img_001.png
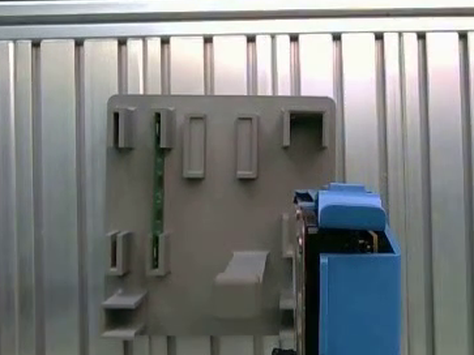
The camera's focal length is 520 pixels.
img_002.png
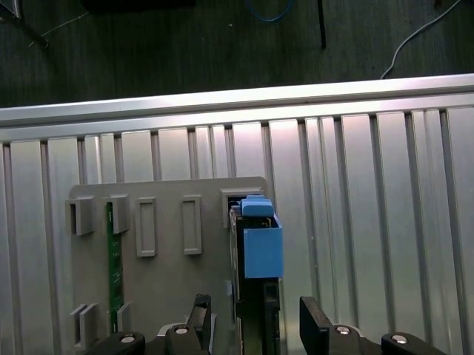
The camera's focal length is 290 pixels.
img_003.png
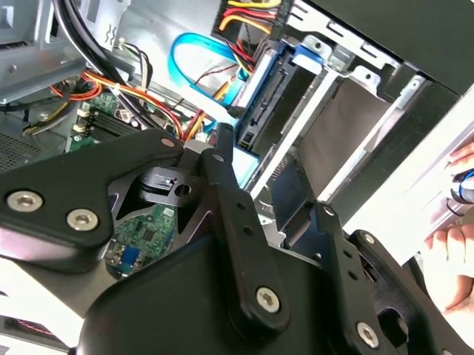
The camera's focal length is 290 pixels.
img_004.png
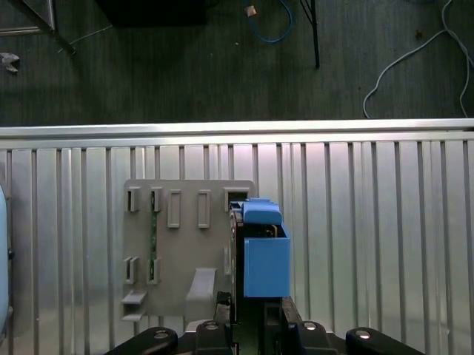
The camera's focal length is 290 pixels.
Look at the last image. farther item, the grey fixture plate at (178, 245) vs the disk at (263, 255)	the grey fixture plate
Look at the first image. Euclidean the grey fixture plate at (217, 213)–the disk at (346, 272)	359 mm
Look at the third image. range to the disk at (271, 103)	187 mm
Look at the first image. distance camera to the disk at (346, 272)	119 mm
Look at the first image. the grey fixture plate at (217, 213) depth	475 mm
